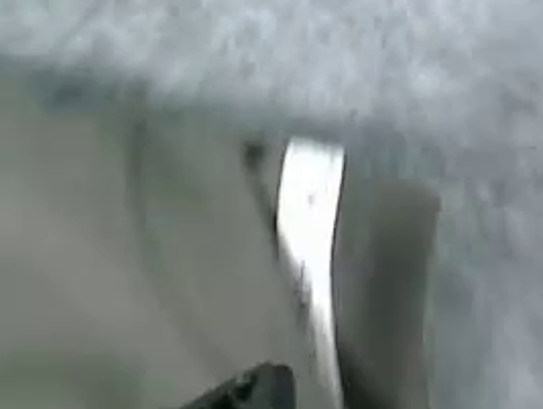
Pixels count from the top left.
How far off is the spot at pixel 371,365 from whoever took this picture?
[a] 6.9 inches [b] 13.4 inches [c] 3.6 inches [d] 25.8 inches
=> a
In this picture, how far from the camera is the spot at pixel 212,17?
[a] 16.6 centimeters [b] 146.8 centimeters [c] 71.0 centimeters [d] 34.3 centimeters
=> a
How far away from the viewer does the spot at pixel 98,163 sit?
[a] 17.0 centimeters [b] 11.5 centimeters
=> a
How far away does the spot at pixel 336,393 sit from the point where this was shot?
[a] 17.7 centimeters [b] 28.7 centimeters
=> a
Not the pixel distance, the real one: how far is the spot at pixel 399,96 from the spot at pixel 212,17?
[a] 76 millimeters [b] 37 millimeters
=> b
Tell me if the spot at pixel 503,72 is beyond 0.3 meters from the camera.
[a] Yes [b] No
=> b
